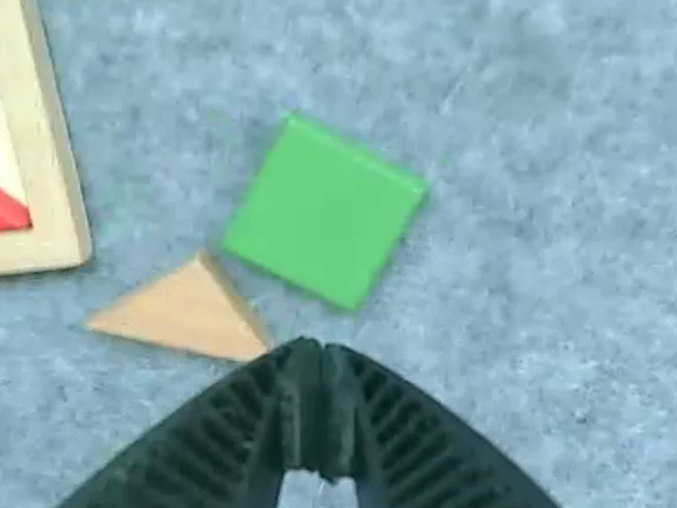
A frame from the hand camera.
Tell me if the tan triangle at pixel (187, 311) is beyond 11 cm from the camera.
Yes.
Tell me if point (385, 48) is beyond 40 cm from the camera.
No.
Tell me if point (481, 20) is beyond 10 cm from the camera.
Yes.
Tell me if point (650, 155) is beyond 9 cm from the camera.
Yes.
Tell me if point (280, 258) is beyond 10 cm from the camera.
Yes.
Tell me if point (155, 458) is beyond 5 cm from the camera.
Yes.
